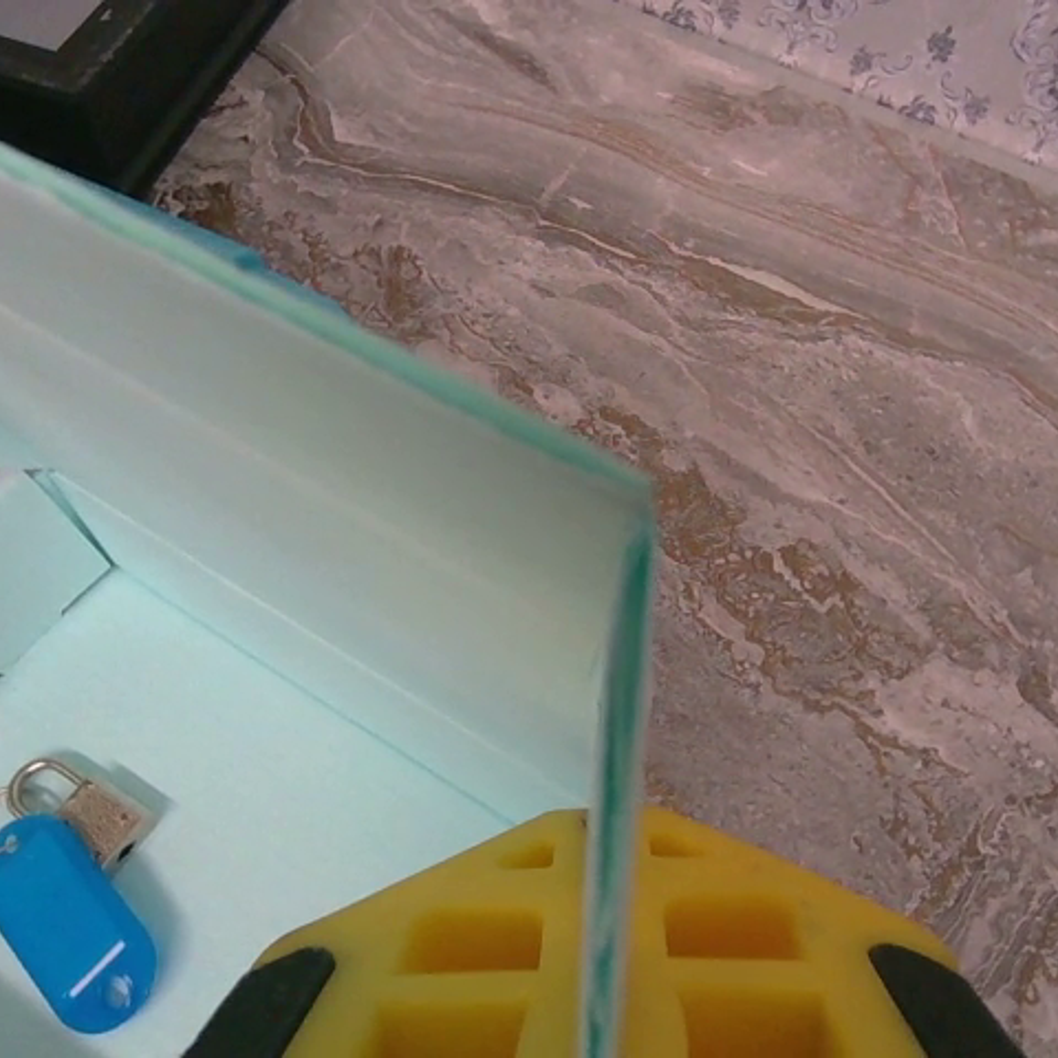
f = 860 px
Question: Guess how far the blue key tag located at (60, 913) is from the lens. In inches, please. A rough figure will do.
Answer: approx. 7 in

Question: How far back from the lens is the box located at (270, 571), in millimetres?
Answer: approx. 140 mm

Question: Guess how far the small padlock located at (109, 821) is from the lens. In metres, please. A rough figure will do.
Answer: approx. 0.19 m

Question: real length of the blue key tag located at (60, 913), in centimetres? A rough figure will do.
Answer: approx. 5 cm

